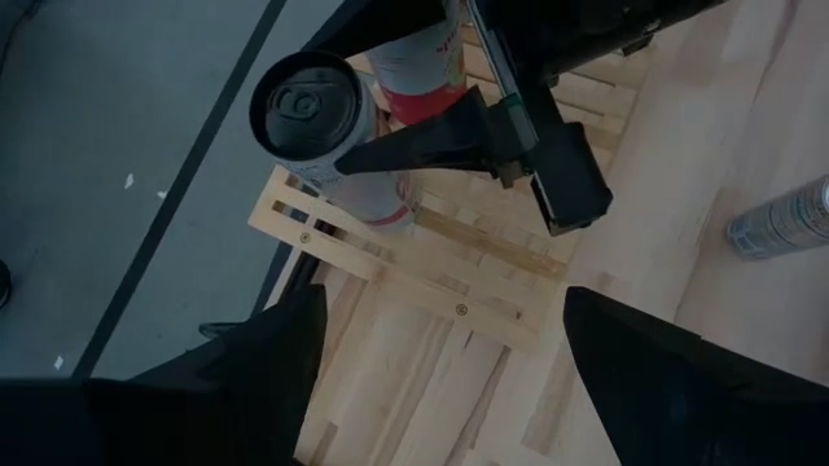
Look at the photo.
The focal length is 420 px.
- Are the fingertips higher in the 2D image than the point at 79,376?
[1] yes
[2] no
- 1
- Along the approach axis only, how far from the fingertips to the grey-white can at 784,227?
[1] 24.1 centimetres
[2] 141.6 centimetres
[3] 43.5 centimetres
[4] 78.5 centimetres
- 1
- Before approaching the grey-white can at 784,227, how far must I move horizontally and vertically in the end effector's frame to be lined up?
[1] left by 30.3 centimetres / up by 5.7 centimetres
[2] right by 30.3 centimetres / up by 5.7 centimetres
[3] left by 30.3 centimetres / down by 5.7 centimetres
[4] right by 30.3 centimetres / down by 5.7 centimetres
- 4
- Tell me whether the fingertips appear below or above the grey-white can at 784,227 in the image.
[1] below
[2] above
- 1
